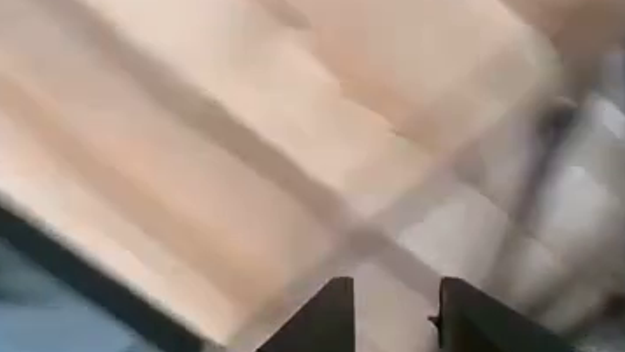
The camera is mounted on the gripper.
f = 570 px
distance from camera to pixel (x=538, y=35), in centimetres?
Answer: approximately 17.9 cm
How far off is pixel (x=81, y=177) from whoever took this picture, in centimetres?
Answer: approximately 23.6 cm
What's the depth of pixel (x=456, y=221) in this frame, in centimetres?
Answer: approximately 20.9 cm
